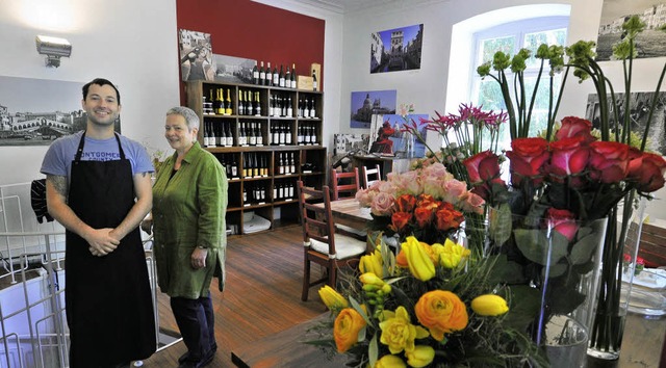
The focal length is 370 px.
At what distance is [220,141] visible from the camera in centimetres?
466

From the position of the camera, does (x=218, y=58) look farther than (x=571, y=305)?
Yes

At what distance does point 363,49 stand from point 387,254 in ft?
18.5

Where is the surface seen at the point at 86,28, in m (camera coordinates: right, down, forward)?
(-2.51, -1.59, 3.80)

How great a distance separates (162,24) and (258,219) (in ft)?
9.12

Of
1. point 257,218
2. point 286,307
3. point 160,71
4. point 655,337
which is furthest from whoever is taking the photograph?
point 257,218

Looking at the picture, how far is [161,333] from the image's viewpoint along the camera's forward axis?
8.89ft

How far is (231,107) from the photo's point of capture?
479 centimetres

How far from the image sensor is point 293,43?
5.52 m

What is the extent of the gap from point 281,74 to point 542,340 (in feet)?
16.6

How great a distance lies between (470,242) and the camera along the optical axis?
32.9 inches

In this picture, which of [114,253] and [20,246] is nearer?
[114,253]

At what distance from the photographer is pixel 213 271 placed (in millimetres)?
2174

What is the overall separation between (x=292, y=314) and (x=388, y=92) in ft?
12.1

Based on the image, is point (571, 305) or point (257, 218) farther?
point (257, 218)

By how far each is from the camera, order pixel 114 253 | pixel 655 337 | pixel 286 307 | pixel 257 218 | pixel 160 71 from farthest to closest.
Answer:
1. pixel 257 218
2. pixel 160 71
3. pixel 286 307
4. pixel 114 253
5. pixel 655 337

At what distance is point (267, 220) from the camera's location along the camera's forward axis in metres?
5.46

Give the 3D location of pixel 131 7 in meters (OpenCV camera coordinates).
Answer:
(-2.20, -1.93, 4.07)

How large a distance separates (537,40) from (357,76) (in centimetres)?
254

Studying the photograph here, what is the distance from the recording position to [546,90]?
4391mm

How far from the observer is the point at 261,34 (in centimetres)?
519

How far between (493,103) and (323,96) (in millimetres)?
2377

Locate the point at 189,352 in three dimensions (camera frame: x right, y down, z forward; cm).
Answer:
(-87, 103, 227)
